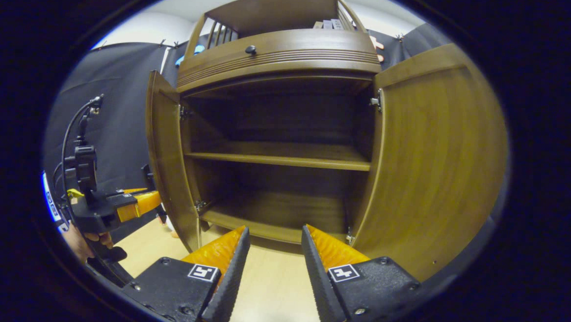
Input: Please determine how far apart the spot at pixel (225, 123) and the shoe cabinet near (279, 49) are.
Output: Between the spot at pixel (225, 123) and the shoe cabinet near (279, 49), the distance is 17.0 inches.
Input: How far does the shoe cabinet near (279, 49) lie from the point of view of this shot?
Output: The camera sees the shoe cabinet near (279, 49) at a depth of 10.3 inches.
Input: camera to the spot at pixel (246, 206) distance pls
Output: In camera coordinates, the spot at pixel (246, 206) has a depth of 24.0 inches.
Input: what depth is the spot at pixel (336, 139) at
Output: The spot at pixel (336, 139) lies at roughly 22.1 inches from the camera.
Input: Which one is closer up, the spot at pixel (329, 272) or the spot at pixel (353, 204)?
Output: Weighing the spot at pixel (329, 272) against the spot at pixel (353, 204) for camera distance, the nearer is the spot at pixel (329, 272).
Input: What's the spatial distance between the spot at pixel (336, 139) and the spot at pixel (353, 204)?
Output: As the crow flies, the spot at pixel (336, 139) to the spot at pixel (353, 204) is 10.7 inches.
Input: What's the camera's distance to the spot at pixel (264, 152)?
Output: In this image, the depth of the spot at pixel (264, 152) is roughly 17.0 inches.
